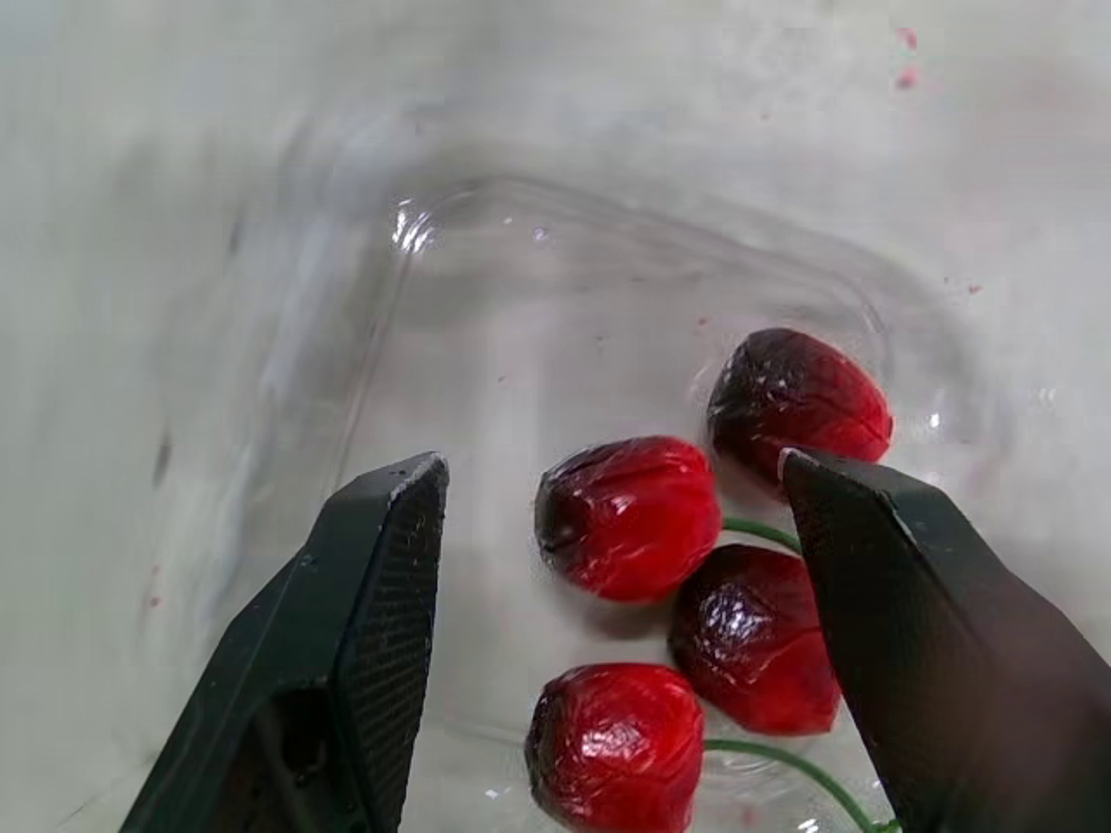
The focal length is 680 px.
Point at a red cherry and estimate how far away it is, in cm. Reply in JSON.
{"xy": [615, 733], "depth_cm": 10.0}
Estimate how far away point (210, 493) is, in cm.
12.0
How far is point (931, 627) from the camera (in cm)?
6.5
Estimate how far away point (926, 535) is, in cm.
7.0
